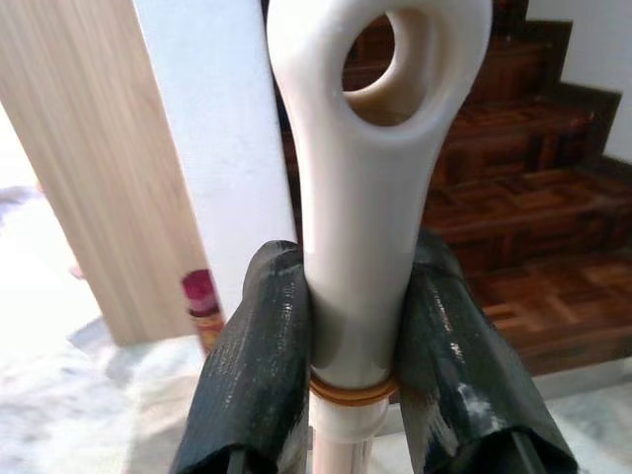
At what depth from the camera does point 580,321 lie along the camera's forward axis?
2.765ft

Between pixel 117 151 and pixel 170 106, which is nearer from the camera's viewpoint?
pixel 170 106

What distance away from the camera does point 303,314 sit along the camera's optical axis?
69 mm

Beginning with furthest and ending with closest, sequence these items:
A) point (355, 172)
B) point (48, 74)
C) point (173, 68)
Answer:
point (48, 74)
point (173, 68)
point (355, 172)

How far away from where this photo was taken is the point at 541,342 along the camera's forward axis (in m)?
0.809

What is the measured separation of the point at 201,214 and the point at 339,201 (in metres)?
0.543

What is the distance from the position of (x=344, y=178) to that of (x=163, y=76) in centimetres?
49.8

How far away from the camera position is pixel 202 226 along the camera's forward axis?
1.925 feet

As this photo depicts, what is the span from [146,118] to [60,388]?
2.541 feet

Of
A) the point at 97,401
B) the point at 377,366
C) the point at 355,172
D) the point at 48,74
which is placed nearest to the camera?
the point at 355,172

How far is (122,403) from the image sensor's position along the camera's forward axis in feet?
3.367

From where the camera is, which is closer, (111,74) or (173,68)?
(173,68)

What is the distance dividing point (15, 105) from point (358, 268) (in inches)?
42.79

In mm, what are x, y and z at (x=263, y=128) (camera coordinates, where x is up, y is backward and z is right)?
(138, -529, -75)

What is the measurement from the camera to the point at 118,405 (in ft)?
3.350

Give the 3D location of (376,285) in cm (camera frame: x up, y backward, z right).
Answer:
(-0.9, -7.0, 1.0)

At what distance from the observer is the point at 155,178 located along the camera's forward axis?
982 mm

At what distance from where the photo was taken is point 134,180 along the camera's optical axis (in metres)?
0.976

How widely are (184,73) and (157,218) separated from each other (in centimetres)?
62.3

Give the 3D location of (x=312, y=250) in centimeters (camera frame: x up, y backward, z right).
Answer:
(-0.3, -7.1, -0.1)

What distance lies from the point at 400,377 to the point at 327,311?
0.021 m

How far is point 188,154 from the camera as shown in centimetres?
53.3
